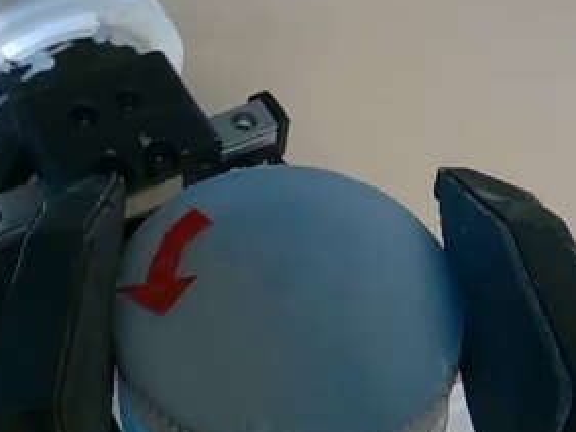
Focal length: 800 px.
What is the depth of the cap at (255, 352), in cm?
10.9
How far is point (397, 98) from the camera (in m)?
0.437
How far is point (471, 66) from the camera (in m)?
0.455
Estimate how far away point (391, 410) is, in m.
0.105
